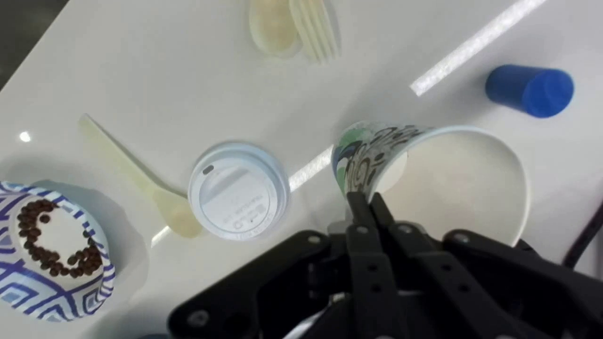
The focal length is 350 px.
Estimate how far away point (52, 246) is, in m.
0.365
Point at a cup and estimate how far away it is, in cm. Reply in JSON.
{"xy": [444, 172], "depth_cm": 21.8}
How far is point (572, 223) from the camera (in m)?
0.305
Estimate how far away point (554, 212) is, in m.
0.303
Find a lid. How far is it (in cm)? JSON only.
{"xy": [239, 182], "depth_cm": 29.9}
